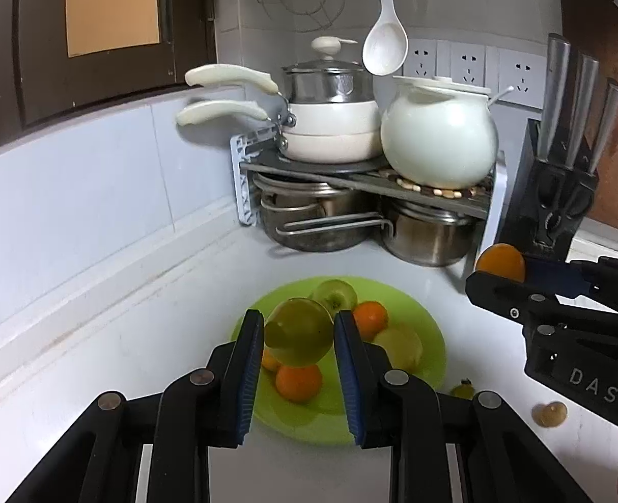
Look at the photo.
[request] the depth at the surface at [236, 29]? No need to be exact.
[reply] 43 cm
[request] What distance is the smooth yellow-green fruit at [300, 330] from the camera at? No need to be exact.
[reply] 12 cm
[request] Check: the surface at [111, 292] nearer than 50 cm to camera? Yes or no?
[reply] yes
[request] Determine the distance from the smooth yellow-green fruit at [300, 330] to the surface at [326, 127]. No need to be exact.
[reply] 34 cm
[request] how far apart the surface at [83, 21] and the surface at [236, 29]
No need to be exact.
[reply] 26 cm
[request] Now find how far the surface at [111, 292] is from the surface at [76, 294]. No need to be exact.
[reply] 5 cm
